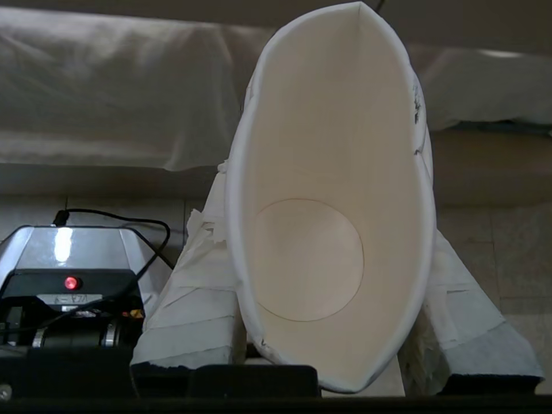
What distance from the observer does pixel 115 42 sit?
54.7 centimetres

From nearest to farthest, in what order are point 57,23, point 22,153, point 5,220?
point 57,23, point 22,153, point 5,220

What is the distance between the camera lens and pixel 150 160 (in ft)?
2.323

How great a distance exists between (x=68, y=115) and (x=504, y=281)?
1304 mm

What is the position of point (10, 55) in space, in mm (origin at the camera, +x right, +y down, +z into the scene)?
(-393, -225, 556)

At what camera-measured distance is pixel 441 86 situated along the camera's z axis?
0.624 meters

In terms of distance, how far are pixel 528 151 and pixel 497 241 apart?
1.637 ft

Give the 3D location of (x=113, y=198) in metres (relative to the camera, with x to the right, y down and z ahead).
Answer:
(-0.461, -0.024, 1.067)

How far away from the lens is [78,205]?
1060 mm

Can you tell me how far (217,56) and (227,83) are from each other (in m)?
0.047

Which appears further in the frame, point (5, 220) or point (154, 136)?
point (5, 220)

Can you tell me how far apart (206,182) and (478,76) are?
1.922 feet

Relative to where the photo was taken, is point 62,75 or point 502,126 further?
point 502,126

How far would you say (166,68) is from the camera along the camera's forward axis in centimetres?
57.3

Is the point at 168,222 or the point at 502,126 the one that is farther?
the point at 168,222

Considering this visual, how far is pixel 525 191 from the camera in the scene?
996 mm

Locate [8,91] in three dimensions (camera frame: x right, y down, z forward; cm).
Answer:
(-43.6, -18.8, 61.1)

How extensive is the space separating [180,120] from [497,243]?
109.6 cm

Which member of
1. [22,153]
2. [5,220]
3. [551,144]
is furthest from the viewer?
[5,220]

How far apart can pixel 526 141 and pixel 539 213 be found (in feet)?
1.905

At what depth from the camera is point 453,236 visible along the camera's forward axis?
1.195 m

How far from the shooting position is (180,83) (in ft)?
1.946

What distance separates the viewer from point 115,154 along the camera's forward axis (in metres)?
0.694
